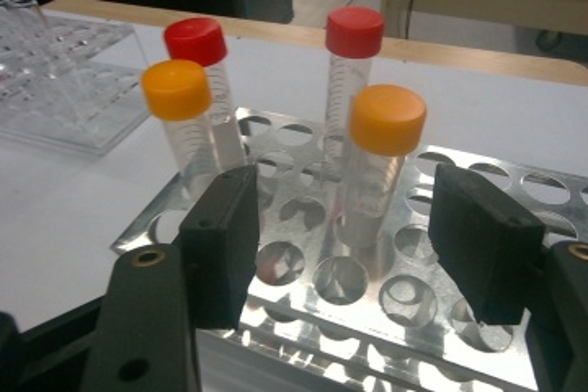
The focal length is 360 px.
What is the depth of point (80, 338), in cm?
6.4
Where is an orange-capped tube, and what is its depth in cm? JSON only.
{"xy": [387, 110], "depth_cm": 9.5}
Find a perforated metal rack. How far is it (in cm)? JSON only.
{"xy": [356, 314], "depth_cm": 11.5}
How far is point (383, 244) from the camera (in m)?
0.132
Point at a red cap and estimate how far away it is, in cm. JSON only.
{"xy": [355, 22], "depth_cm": 12.4}
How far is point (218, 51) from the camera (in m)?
0.127
